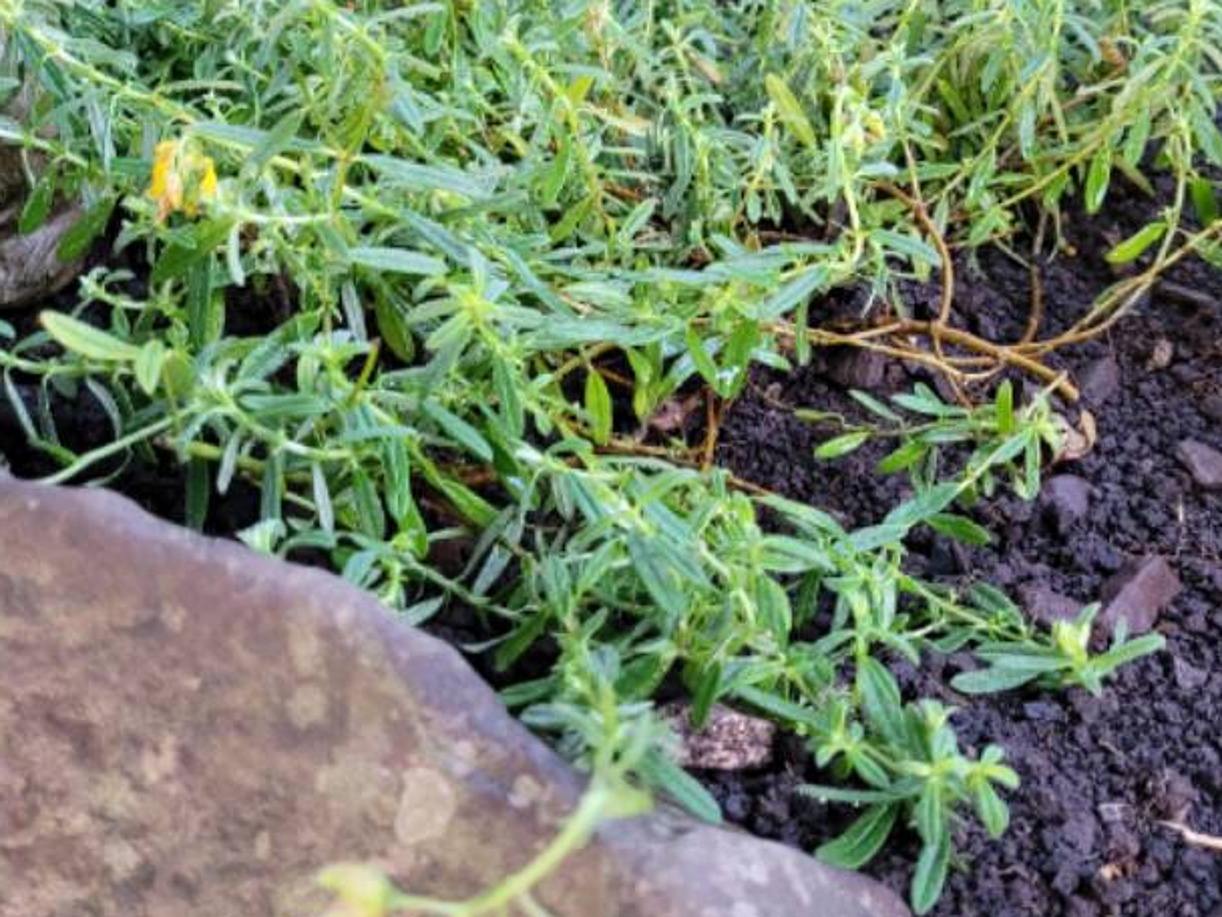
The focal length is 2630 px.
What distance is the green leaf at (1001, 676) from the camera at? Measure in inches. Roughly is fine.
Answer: about 27 inches
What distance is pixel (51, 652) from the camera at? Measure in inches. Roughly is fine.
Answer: about 23 inches
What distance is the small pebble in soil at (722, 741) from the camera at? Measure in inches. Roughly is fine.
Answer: about 26 inches
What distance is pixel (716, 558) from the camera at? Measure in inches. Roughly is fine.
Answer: about 25 inches
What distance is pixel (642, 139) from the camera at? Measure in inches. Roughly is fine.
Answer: about 32 inches
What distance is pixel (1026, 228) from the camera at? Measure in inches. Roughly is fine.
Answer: about 34 inches
